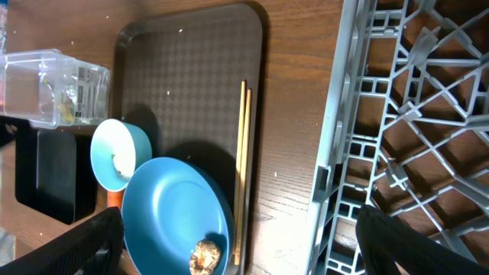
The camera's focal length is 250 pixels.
Hit the light-blue cup from its right side, as seen in the image: would it move toward the picture's middle? Answer: no
Suppose the left side of the image were blacked out. Would the light-blue cup be hidden? Answer: yes
